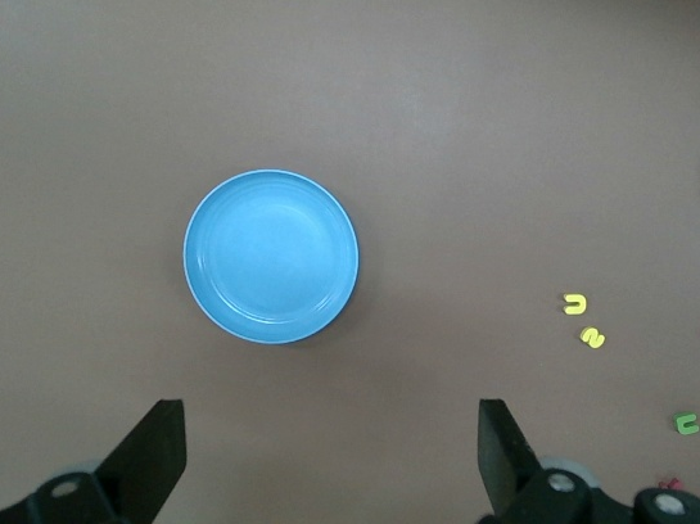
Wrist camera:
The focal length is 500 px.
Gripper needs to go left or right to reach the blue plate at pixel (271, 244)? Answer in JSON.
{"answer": "left"}

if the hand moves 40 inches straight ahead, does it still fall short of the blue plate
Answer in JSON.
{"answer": false}

